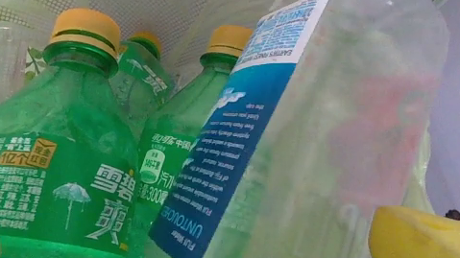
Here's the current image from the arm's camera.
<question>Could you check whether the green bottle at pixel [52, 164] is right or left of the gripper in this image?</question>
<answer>left</answer>
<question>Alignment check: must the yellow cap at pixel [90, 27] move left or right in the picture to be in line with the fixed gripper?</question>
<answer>right</answer>
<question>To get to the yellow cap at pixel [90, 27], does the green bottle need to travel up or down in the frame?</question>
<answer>up</answer>
